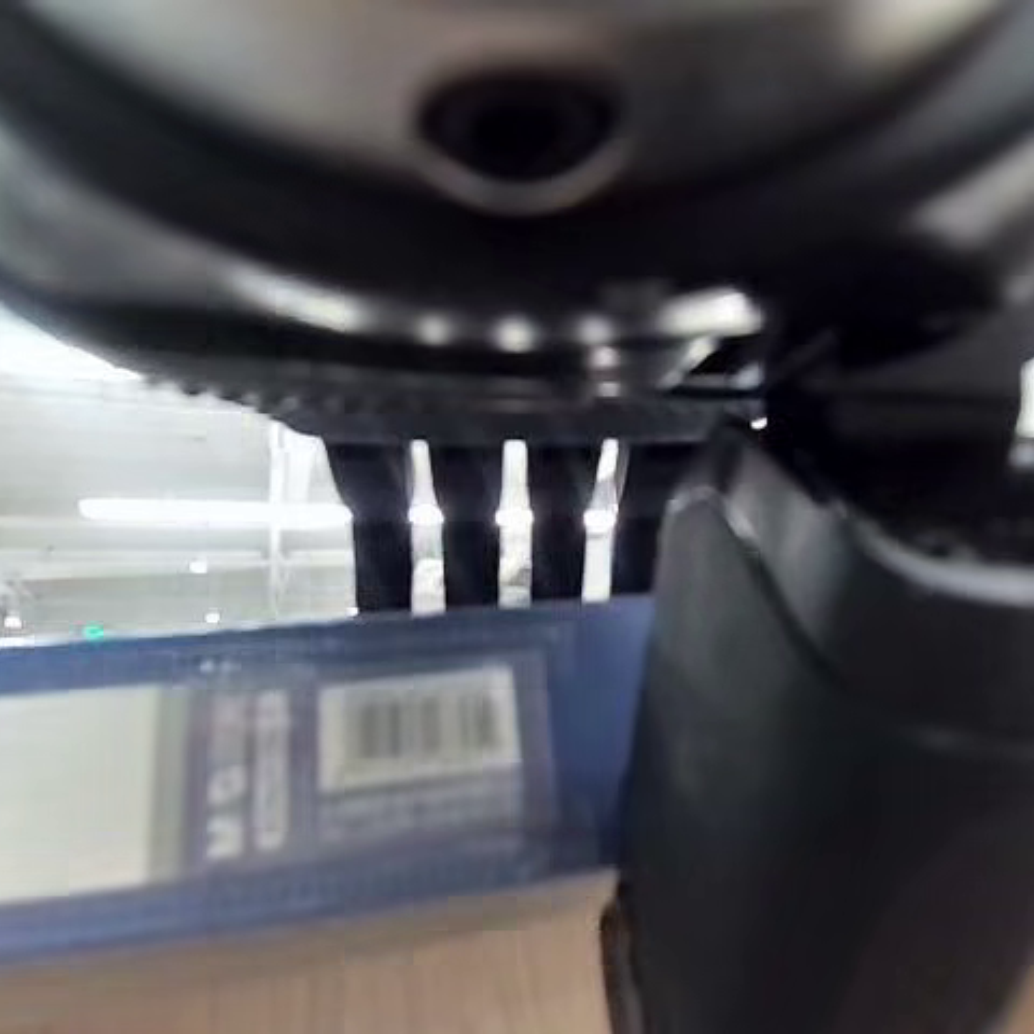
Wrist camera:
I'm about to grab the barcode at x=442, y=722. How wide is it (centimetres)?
1.2 centimetres.
